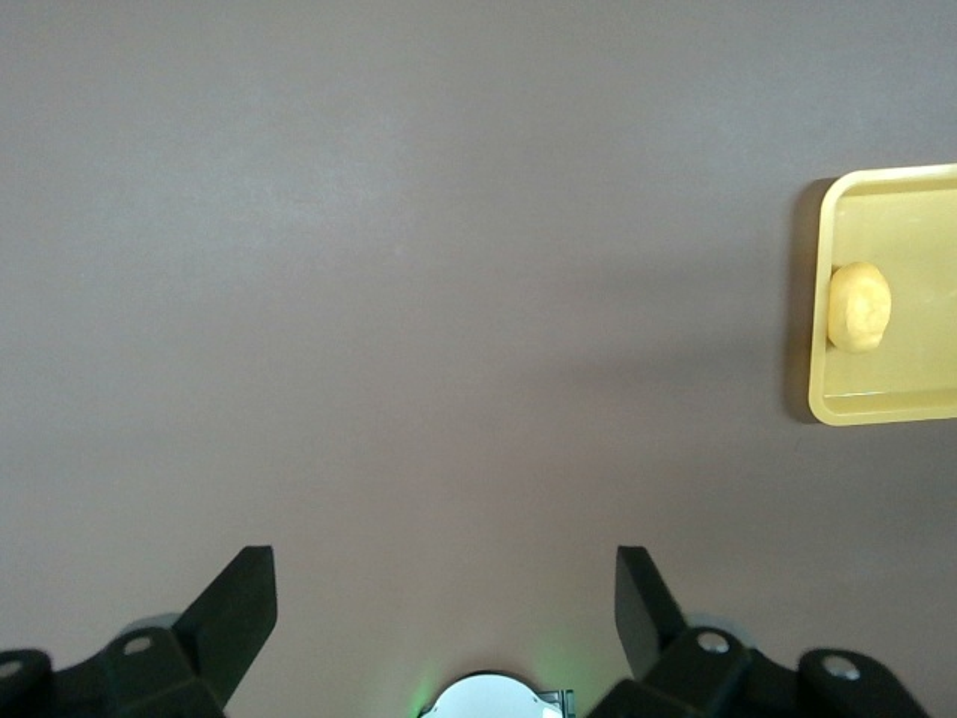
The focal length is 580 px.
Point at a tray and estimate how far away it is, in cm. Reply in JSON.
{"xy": [885, 217], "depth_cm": 59.2}
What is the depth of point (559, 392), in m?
0.633
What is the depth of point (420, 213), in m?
0.592
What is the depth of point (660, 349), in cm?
62.2
